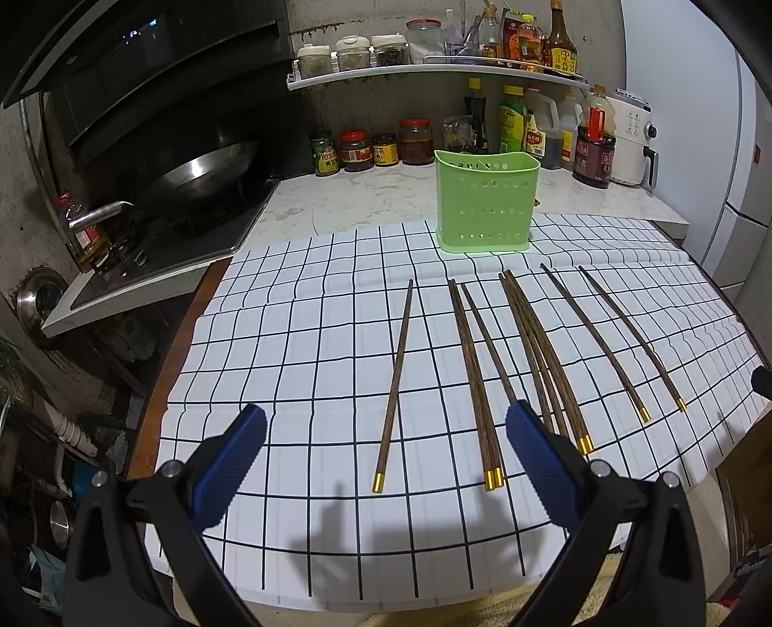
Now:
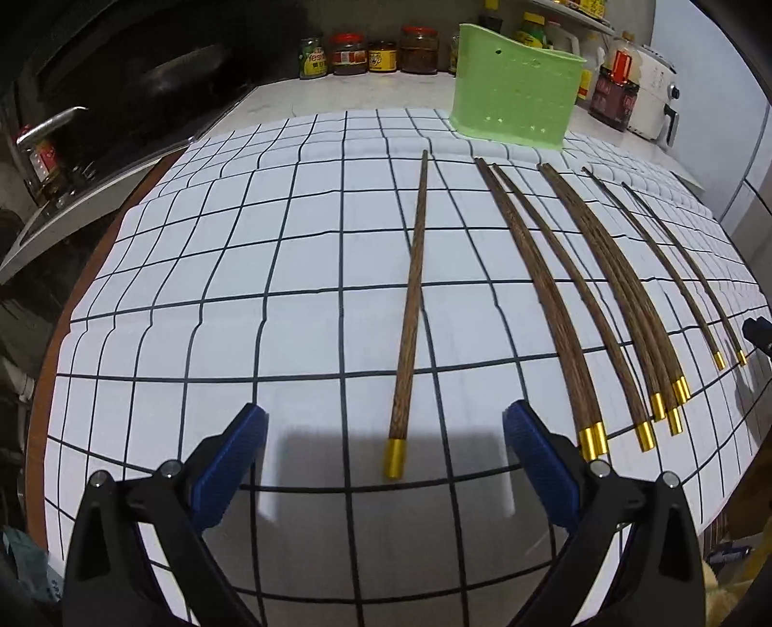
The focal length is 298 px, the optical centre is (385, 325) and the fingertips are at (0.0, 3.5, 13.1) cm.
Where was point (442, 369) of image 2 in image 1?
[406, 440]
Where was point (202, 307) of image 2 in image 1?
[275, 405]
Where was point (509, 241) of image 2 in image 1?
[460, 354]
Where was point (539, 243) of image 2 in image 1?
[479, 353]
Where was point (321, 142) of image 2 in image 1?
[338, 273]
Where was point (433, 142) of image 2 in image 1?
[417, 269]
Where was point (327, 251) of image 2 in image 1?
[346, 371]
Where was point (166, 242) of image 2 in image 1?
[237, 353]
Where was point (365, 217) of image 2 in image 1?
[369, 344]
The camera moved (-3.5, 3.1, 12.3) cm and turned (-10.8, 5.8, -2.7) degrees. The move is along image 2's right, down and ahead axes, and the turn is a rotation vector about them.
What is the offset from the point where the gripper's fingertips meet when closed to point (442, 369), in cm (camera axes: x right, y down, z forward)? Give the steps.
Same point in image 1: (406, 440)
Lens distortion: small
Corrected for the turn = (406, 440) rotated by (10.8, -5.8, 2.7) degrees = (372, 379)
Parallax in x = 372 - 442 = -70 px
Pixels from centre = 372 - 385 = -13 px
Depth = (focal length · move right - pixels from centre · move ahead) / parallax = (298 · (-3.5) - (-13) · 12.3) / (-70) = (-1043 - (-159.9)) / (-70) = -883.1 / (-70) = 12.6 cm
Right of the camera = (x - centre x) · depth / focal length = (442 - 385) · 12.6 / 298 = 2.4 cm
Down from the camera = (y - centre y) · depth / focal length = (369 - 325) · 12.6 / 298 = 1.9 cm
From the fingertips = (right, down, depth) - fingertips = (2.4, 1.9, 12.6) - (0.0, 3.5, 13.1) = (2.4, -1.6, -0.5) cm
Would the fingertips close on that exact spot? maybe
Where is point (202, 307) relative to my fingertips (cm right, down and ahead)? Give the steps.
Same point in image 1: (275, 405)
Lens distortion: too large to triangulate
Estimated depth ≈ 14.3 cm
Right of the camera ≈ -10.1 cm
Down from the camera ≈ -1.0 cm
From the fingertips = (right, down, depth) - fingertips = (-10.1, -1.0, 14.3) - (0.0, 3.5, 13.1) = (-10.1, -4.5, 1.2) cm
Would the fingertips close on that exact spot? no
